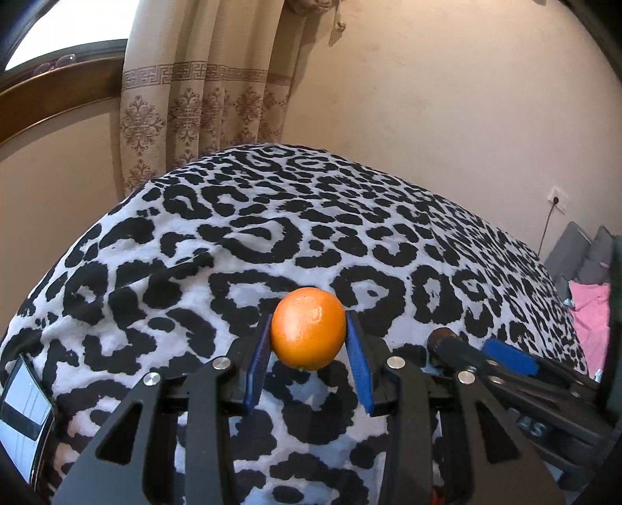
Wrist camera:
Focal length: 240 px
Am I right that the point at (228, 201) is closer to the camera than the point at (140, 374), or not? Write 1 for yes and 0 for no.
0
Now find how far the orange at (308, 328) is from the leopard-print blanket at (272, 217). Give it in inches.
6.5 inches
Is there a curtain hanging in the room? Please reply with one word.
Yes
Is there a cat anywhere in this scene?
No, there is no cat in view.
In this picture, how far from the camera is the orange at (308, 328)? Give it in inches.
3.9 inches
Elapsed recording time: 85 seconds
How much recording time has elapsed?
85 seconds
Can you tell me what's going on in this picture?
A gripper with black and blue jaws is positioned around a round orange fruit, with a black-and-white animal-print cloth spread out behind it.
